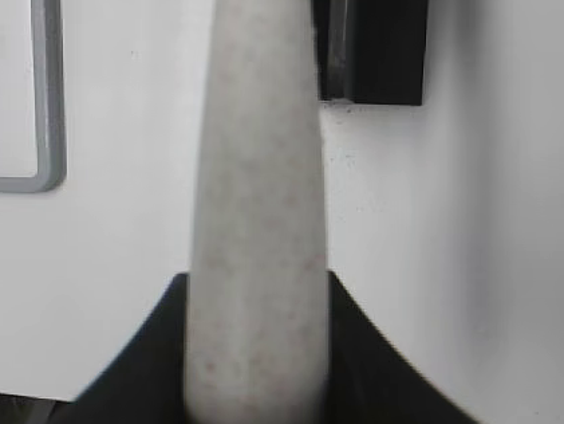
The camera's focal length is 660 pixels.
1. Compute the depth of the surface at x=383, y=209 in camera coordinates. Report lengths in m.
About 0.309 m.
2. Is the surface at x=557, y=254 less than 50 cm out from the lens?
yes
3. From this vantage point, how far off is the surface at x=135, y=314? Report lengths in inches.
That's 13.1 in.
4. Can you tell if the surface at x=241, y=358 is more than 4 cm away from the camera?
yes
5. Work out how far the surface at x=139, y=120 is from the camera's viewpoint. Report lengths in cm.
31.7 cm.
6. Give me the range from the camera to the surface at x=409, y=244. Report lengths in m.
I'd say 0.310 m.
